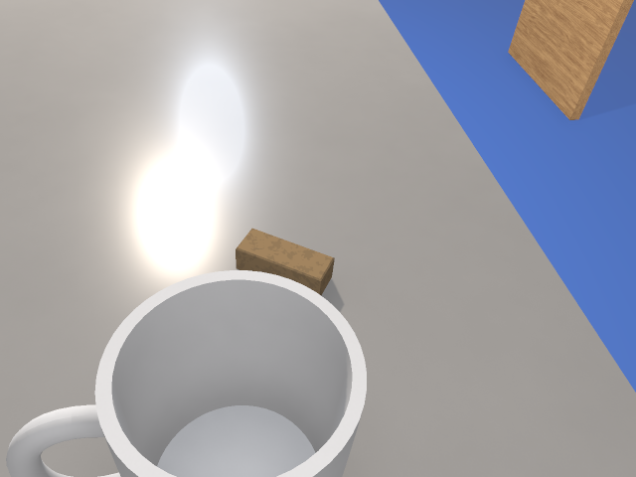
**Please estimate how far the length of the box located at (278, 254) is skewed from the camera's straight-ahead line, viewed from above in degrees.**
71°

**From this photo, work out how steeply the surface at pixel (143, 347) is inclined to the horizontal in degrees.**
89°

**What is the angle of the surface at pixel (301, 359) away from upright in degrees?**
1°

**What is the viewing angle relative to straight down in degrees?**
46°

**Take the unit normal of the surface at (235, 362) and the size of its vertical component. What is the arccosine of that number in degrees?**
88°

